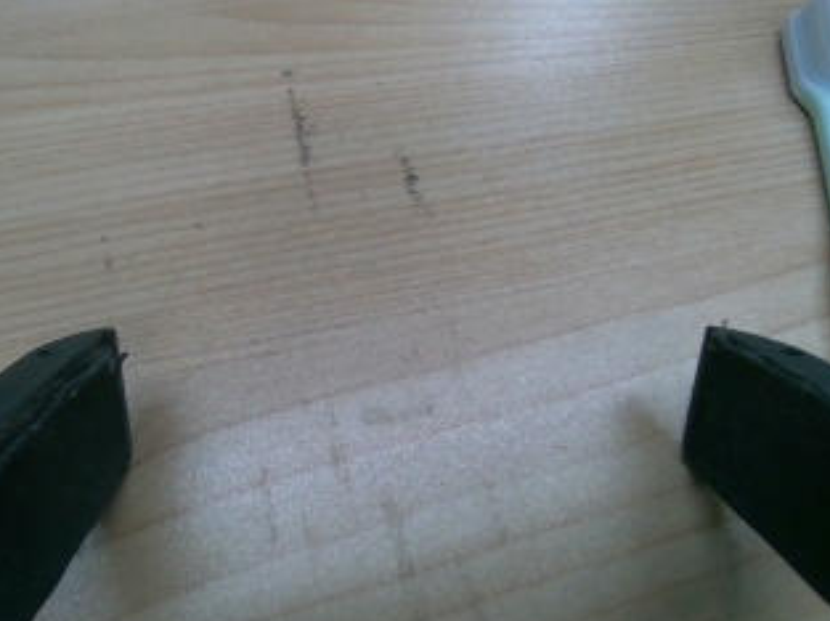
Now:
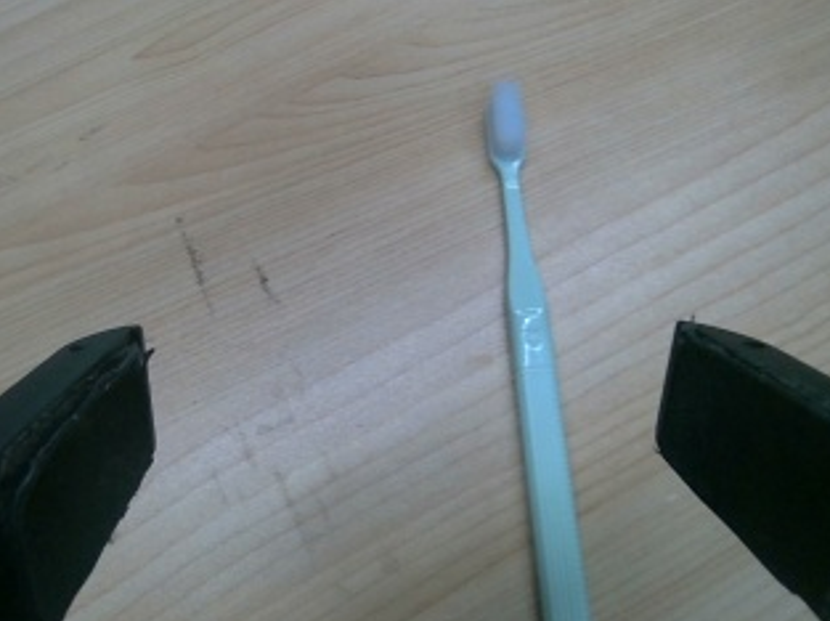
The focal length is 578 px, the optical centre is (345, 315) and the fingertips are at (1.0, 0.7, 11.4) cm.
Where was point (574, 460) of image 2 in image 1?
out of view
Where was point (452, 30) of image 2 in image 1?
out of view
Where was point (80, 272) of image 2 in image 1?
[114, 110]
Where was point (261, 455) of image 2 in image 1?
[361, 462]
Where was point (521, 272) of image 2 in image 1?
out of view
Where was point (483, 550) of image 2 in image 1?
out of view
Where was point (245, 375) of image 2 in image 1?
[356, 315]
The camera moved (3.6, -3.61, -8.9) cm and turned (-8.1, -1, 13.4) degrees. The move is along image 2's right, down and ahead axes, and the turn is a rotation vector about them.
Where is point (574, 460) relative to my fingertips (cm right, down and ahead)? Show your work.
Match in image 1: out of view, so can't triangulate
Depth ≈ 17.6 cm
Right of the camera = (x - centre x) × depth / focal length = (574 - 345) × 17.6 / 578 = 7.0 cm
Down from the camera = (y - centre y) × depth / focal length = (460 - 315) × 17.6 / 578 = 4.4 cm
From the fingertips = (right, down, depth) - fingertips = (7.0, 4.4, 17.6) - (1.0, 0.7, 11.4) = (6.0, 3.7, 6.2) cm
If I closed now, would that point be between the fingertips? no
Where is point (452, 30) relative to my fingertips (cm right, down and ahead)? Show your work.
Match in image 1: out of view, so can't triangulate
Depth ≈ 23.0 cm
Right of the camera ≈ 4.3 cm
Down from the camera ≈ -11.5 cm
From the fingertips = (right, down, depth) - fingertips = (4.3, -11.5, 23.0) - (1.0, 0.7, 11.4) = (3.3, -12.2, 11.6) cm
If I closed now, would that point be between the fingertips? no
